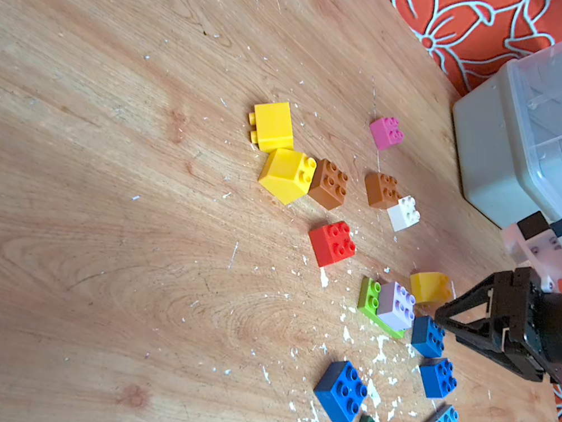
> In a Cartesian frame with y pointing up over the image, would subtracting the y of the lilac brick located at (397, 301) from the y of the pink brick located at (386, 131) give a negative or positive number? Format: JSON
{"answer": "positive"}
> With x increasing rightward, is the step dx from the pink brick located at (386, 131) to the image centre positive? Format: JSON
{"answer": "no"}
